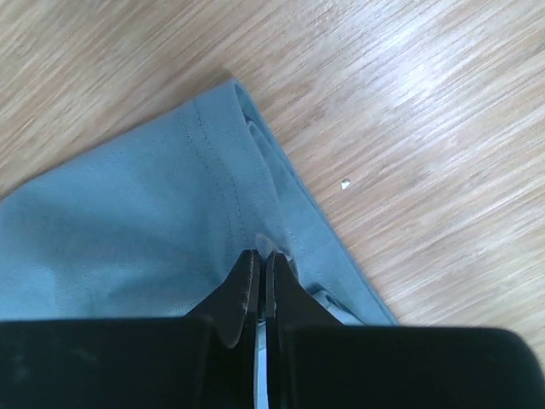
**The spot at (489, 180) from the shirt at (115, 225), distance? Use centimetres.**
About 17.5 centimetres

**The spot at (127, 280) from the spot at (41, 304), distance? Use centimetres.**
About 5.4 centimetres

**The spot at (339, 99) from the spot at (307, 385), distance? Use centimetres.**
About 14.7 centimetres

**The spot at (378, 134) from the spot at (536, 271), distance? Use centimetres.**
About 12.0 centimetres

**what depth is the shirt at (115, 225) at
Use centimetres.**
About 19.0 centimetres

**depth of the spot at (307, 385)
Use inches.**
About 1.3 inches

